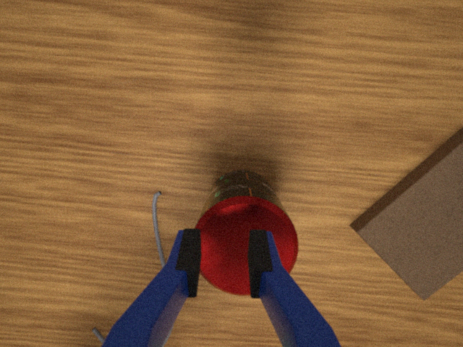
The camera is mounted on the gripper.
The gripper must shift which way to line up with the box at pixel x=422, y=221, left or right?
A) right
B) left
A)
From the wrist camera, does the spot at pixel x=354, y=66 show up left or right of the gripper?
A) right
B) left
A)
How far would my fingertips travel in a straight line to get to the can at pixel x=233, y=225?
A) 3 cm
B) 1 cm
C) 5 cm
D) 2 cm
A)
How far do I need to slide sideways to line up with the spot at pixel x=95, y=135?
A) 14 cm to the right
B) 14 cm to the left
B)
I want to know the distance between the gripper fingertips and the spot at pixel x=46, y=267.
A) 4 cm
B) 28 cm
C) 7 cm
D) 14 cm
B)
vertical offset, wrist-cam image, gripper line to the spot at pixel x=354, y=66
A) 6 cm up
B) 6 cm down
A)
